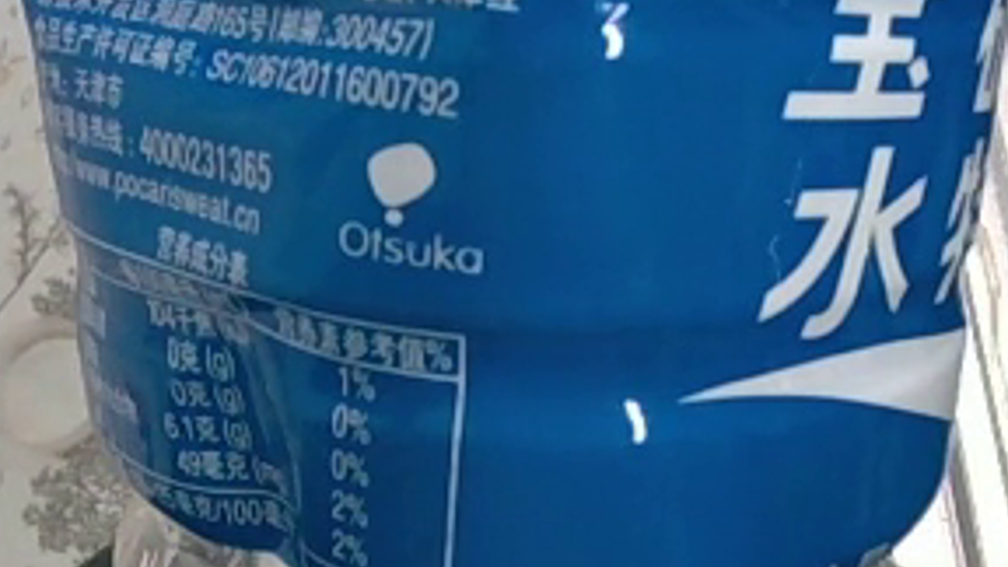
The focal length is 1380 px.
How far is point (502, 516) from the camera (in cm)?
7.1
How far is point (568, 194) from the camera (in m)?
0.065
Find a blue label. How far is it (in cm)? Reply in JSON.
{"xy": [519, 92], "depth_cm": 6.4}
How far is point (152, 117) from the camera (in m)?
0.074
